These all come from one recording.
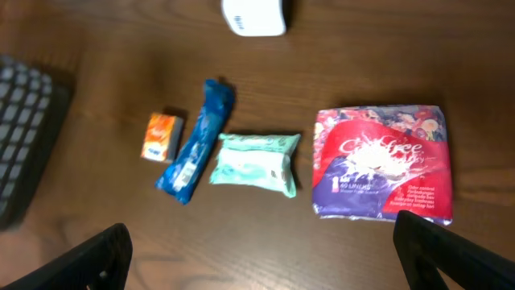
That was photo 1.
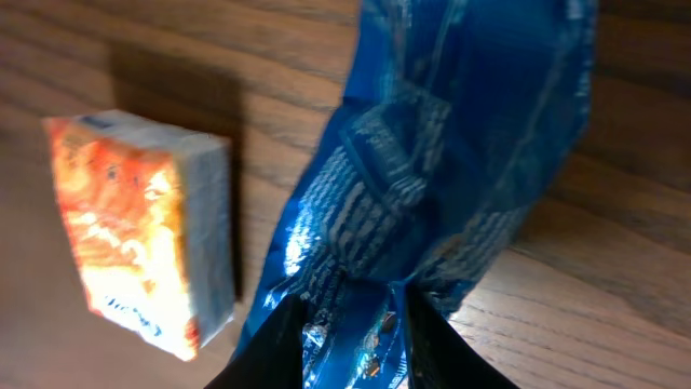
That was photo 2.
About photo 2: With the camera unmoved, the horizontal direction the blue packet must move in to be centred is left.
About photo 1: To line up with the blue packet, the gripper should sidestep left.
